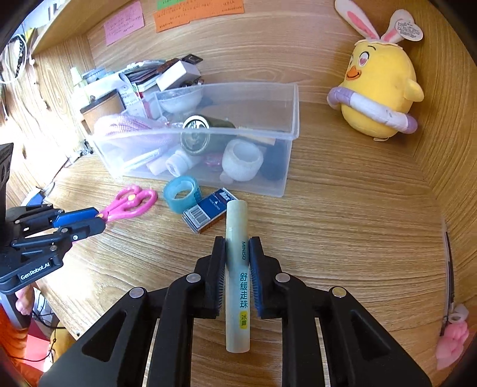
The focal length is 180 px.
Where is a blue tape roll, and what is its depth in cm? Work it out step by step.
Pixel: (182, 183)
Endpoints: (166, 202), (198, 184)
Apparent size = √((198 - 166)² + (202 - 184)²) = 37 px
Real size ≈ 3.7 cm
Distance from the camera = focal length · real size / apparent size = 180 · 3.7 / 37 = 18.0 cm
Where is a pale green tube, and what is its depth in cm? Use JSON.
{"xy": [237, 273], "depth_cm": 10.5}
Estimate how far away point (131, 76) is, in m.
0.268
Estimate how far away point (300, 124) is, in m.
0.278
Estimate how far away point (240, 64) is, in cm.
31.5
